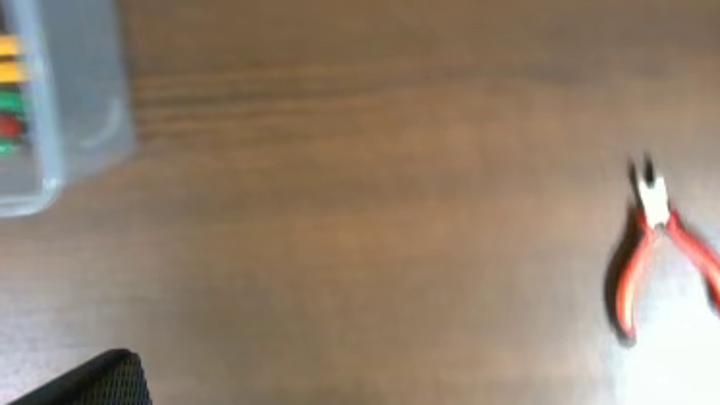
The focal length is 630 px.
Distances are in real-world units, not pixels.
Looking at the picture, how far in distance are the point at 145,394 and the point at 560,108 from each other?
307 mm

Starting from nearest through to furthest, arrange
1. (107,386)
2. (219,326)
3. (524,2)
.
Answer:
1. (107,386)
2. (524,2)
3. (219,326)

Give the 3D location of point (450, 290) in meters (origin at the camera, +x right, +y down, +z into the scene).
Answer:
(0.058, 0.055, 0.398)

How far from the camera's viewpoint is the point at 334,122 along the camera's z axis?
0.383 meters

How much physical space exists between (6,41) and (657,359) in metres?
0.434

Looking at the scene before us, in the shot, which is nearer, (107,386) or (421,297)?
(107,386)

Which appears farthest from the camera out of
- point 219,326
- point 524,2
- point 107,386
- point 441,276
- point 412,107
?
point 219,326

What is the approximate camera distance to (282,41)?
0.376 meters

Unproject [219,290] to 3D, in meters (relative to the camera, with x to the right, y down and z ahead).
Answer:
(-0.089, 0.056, 0.425)

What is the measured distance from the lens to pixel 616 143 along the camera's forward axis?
0.356 metres

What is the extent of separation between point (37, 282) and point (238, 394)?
0.497ft

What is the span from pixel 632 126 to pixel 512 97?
7.3 centimetres

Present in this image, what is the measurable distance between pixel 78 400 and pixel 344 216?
313 mm

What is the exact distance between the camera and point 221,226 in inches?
16.28

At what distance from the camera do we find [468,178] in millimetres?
377

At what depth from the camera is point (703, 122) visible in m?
0.344

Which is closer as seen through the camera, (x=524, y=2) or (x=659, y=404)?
(x=524, y=2)

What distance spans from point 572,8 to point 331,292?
0.752 feet

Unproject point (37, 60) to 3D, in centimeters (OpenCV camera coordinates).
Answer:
(-14.6, -6.6, 30.1)

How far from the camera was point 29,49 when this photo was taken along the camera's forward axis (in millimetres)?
299

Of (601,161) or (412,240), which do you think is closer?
(601,161)

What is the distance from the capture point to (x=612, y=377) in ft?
1.292

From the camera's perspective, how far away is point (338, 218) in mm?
398
